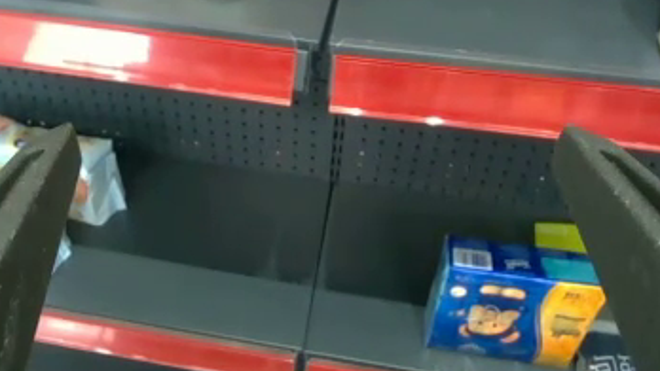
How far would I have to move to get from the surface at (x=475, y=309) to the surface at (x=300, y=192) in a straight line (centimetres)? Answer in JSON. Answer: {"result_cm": 29.2}
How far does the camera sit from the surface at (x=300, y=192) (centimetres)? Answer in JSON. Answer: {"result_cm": 84.2}
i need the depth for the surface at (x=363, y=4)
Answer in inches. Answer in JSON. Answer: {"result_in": 17.9}
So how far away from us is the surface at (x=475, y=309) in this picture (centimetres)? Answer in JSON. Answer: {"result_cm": 65.2}
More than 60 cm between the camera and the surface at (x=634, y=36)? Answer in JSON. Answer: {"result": false}
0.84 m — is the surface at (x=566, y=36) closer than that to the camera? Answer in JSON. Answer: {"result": true}
